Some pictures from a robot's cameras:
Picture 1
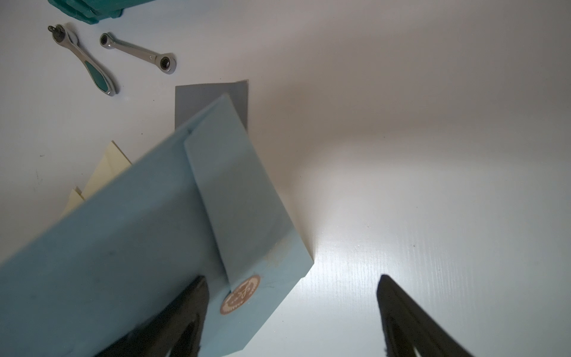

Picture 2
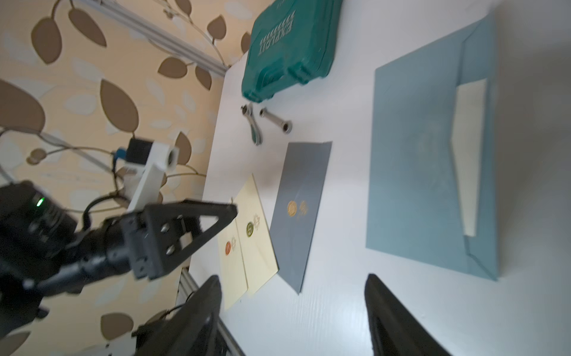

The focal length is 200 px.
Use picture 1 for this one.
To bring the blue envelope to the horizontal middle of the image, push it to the right.
